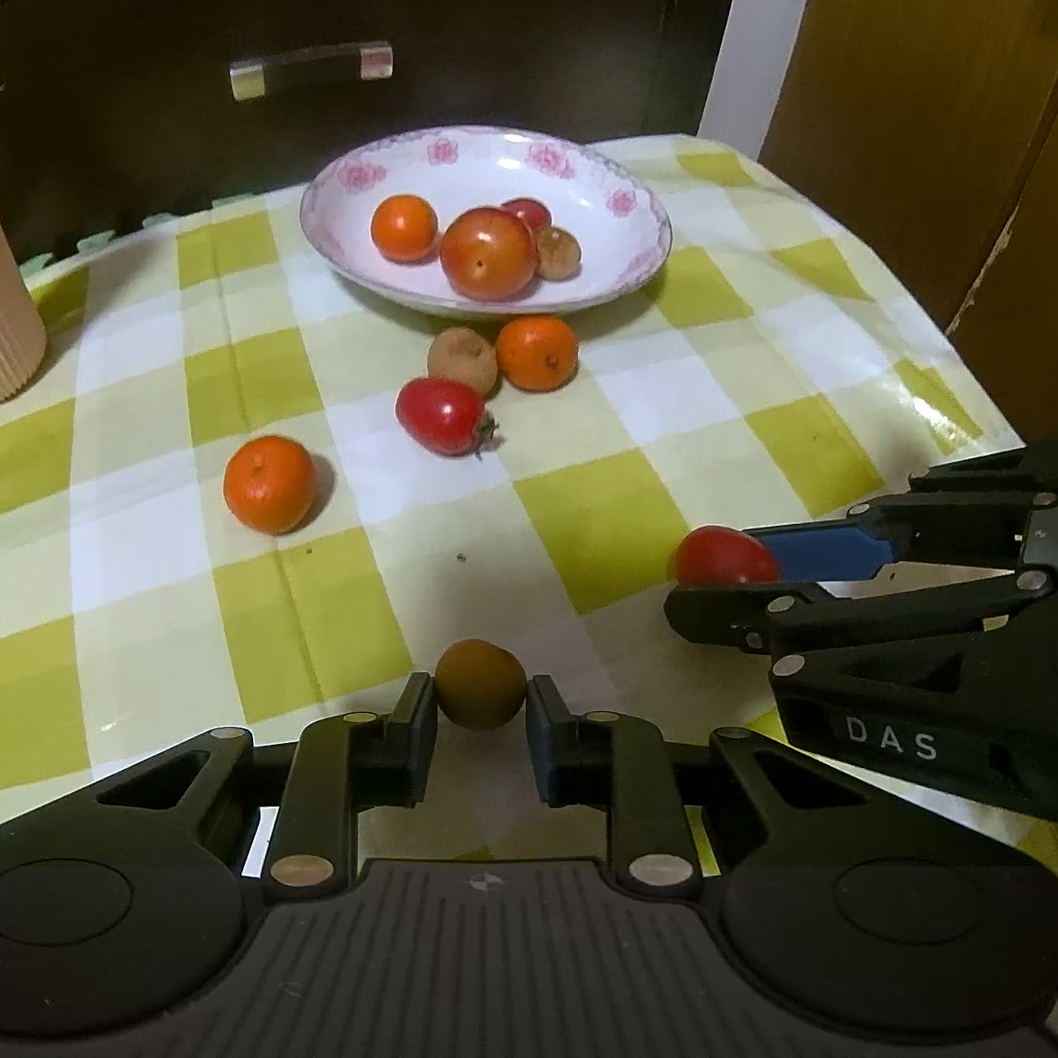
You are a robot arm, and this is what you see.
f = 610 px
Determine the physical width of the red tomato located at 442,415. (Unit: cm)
3.6 centimeters
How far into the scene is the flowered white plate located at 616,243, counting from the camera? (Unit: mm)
288 millimeters
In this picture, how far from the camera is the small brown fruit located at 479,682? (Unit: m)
0.147 meters
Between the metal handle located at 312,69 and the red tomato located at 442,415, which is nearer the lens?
the red tomato
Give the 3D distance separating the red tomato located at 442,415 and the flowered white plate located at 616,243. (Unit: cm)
16.0 centimeters
